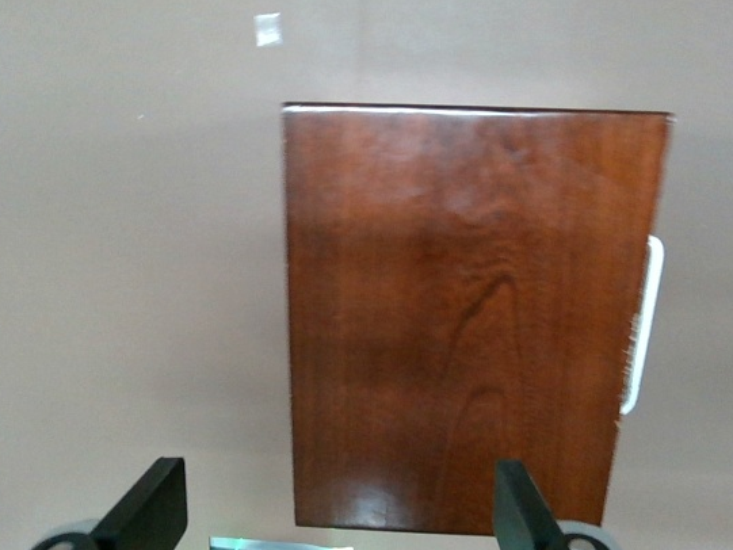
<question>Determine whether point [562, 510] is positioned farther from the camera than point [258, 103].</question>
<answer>No.</answer>
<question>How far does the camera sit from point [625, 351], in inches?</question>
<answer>15.1 in.</answer>
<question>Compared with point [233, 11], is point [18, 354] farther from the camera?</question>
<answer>Yes.</answer>
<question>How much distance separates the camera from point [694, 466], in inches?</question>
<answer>25.2 in.</answer>
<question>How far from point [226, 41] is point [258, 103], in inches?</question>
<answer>2.7 in.</answer>
